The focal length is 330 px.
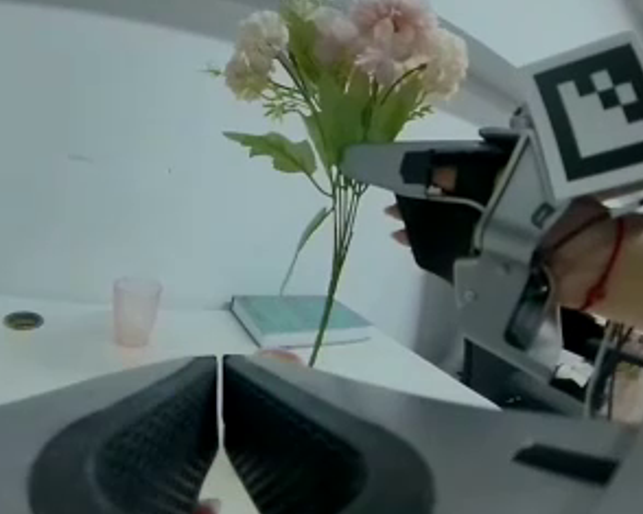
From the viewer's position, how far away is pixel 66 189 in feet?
1.55

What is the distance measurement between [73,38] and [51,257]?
43.4cm

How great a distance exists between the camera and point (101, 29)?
42.3cm

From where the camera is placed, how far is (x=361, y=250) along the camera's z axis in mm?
882

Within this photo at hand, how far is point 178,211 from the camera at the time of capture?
23.69 inches

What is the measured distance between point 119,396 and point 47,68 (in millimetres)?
651

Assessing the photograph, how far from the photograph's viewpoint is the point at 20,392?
285mm

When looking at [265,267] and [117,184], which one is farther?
[265,267]

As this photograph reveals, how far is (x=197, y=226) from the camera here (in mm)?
632

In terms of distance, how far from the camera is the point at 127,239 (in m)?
0.56

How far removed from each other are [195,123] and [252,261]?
0.32 meters

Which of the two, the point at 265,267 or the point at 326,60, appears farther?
the point at 265,267

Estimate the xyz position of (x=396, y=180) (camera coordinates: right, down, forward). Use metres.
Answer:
(0.045, -0.044, 0.197)

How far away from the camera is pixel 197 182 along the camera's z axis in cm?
60.9

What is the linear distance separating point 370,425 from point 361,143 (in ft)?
0.64

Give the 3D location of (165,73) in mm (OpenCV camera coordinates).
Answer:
(-286, -352, 515)

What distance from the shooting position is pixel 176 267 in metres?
0.63

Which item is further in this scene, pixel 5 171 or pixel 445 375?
pixel 445 375

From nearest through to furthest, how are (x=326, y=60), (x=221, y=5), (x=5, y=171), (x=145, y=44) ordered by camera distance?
(x=326, y=60), (x=5, y=171), (x=145, y=44), (x=221, y=5)

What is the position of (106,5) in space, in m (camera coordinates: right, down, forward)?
(-0.382, -0.475, 0.412)

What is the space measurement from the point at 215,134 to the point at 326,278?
0.44 meters

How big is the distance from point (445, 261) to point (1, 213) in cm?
68.2

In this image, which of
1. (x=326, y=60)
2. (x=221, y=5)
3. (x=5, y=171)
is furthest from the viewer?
(x=221, y=5)
